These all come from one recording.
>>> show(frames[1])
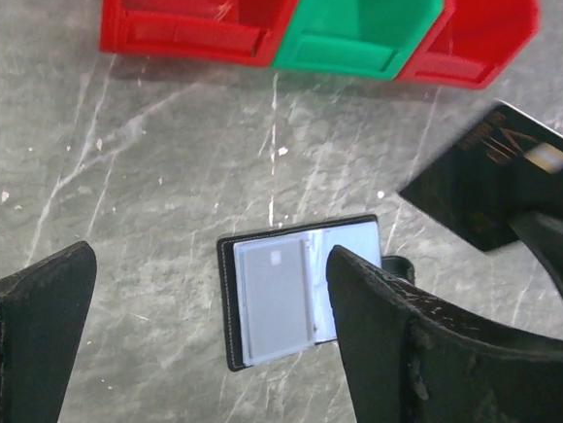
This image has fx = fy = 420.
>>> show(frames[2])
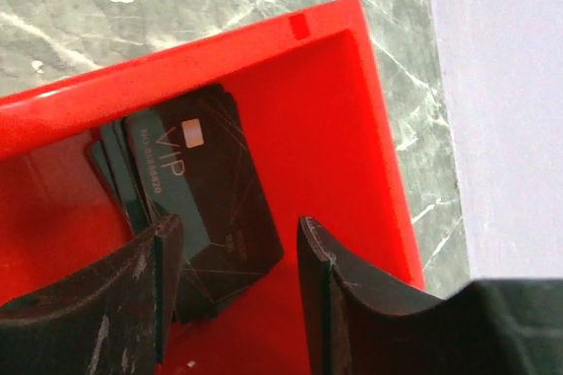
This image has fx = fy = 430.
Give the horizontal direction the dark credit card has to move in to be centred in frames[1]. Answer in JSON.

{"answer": "left"}

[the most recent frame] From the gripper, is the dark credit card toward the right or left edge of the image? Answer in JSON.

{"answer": "left"}

